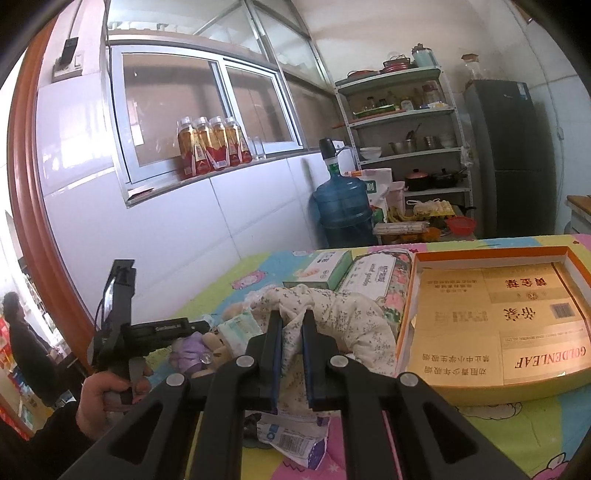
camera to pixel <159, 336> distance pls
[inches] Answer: 8.2 in
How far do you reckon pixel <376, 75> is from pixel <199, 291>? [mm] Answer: 2051 mm
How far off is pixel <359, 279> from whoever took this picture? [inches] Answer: 9.8 in
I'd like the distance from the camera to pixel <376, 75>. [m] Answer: 1.352 m
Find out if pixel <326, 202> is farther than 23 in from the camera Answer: Yep
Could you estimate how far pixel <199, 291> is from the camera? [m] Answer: 0.542 m
